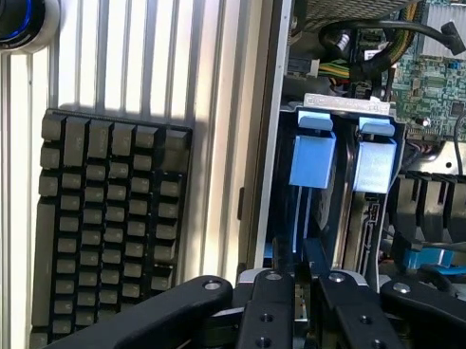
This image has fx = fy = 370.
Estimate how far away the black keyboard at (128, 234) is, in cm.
30.5
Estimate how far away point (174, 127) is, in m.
0.315
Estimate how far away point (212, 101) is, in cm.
33.2
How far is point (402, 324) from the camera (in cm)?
9.4
